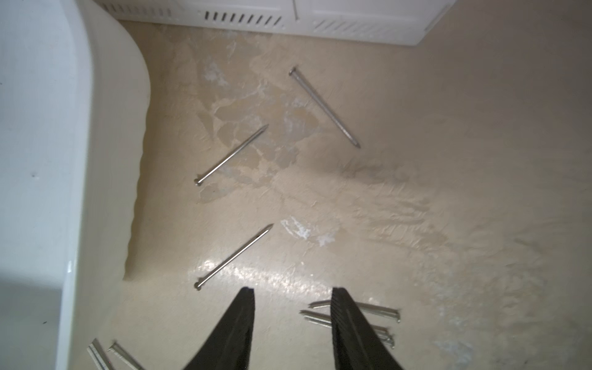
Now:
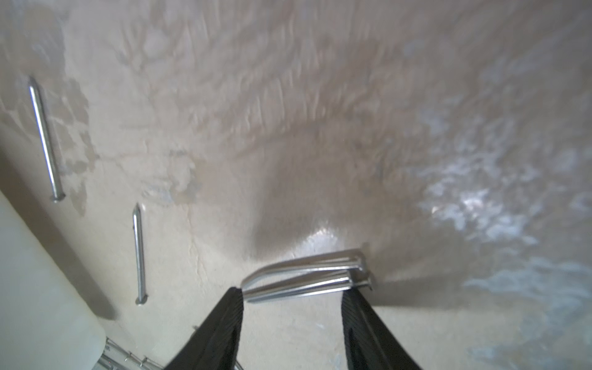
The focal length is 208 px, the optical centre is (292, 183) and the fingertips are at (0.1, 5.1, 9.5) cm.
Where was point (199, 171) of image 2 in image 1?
[338, 233]
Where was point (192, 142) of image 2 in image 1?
[346, 220]
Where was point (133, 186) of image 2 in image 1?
[281, 214]
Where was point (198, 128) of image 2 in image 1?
[356, 217]
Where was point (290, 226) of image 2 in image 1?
[369, 284]
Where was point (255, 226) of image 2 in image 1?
[349, 275]
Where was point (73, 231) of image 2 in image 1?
[173, 205]
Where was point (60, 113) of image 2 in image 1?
[266, 151]
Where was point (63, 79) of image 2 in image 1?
[289, 143]
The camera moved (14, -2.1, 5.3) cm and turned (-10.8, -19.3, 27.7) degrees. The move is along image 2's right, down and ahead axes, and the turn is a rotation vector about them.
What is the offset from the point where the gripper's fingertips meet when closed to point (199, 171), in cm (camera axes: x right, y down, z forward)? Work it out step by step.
Match in image 1: (338, 233)
Lens distortion: small
With the camera's turn undone = (338, 233) rotated by (10.8, 19.3, -27.7) degrees = (428, 150)
Parallax in x = 428 − 199 = 229 px
Pixels from centre = 428 − 292 = 136 px
Depth = (focal length × move right − pixels from centre × move ahead) ÷ parallax = (208 × 14 − 136 × 5.3) ÷ 229 = (2912 − 720.8) ÷ 229 = 2191.2 ÷ 229 = 9.6 cm
Right of the camera = (x − centre x) × depth ÷ focal length = (199 − 292) × 9.6 ÷ 208 = -4.3 cm
Down from the camera = (y − centre y) × depth ÷ focal length = (171 − 183) × 9.6 ÷ 208 = -0.6 cm
Offset = (right, down, depth) − fingertips = (-4.3, -0.6, 9.6) − (0.1, 5.1, 9.5) = (-4.4, -5.7, 0.1) cm
Between the fingers? no
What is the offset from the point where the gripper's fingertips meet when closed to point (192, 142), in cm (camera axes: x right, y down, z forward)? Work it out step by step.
Match in image 1: (346, 220)
Lens distortion: small
With the camera's turn undone = (346, 220) rotated by (10.8, 19.3, -27.7) degrees = (432, 132)
Parallax in x = 432 − 192 = 240 px
Pixels from centre = 432 − 292 = 140 px
Depth = (focal length × move right − pixels from centre × move ahead) ÷ parallax = (208 × 14 − 140 × 5.3) ÷ 240 = (2912 − 742) ÷ 240 = 2170 ÷ 240 = 9.0 cm
Right of the camera = (x − centre x) × depth ÷ focal length = (192 − 292) × 9.0 ÷ 208 = -4.3 cm
Down from the camera = (y − centre y) × depth ÷ focal length = (142 − 183) × 9.0 ÷ 208 = -1.8 cm
Offset = (right, down, depth) − fingertips = (-4.3, -1.8, 9.0) − (0.1, 5.1, 9.5) = (-4.4, -6.9, -0.5) cm
Between the fingers? no
